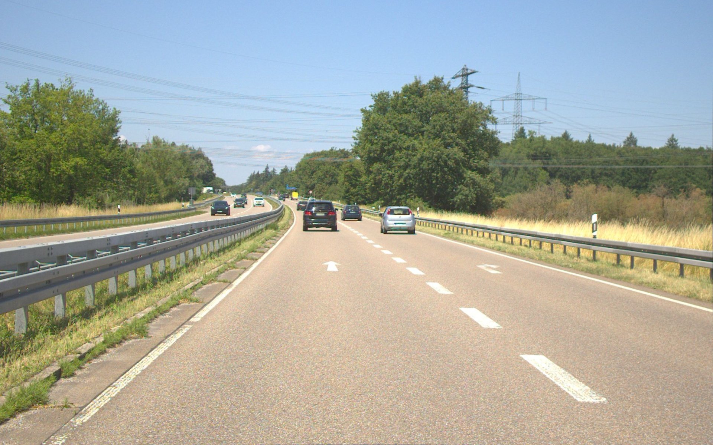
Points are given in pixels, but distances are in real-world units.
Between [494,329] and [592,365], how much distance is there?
11.4 feet

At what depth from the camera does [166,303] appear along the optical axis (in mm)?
17933

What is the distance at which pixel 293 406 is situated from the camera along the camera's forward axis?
31.4ft

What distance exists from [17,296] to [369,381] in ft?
11.1

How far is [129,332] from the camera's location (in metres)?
13.8

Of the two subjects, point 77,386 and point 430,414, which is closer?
point 430,414

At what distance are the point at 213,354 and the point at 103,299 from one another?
521 cm

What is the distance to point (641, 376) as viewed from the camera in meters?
11.6

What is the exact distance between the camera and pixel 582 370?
11933mm

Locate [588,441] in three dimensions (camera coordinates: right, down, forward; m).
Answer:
(1.54, 1.46, 8.34)

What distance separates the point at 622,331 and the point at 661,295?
6.77 meters

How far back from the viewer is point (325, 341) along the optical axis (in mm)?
14209

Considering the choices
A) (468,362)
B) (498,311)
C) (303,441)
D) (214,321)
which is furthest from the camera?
(498,311)

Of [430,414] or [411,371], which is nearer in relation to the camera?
[430,414]

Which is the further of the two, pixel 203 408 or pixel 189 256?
pixel 189 256

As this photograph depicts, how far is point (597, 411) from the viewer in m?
9.51

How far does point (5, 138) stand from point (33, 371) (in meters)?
71.0

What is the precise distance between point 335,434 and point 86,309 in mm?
8980

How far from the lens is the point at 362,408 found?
957cm

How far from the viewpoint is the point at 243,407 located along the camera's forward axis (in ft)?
31.2

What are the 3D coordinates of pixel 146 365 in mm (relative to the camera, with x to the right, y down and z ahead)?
(-1935, 1368, 11868)

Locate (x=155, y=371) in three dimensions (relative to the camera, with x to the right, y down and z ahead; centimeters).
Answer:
(-177, 137, 1139)

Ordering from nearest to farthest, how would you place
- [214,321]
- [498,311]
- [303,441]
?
[303,441]
[214,321]
[498,311]
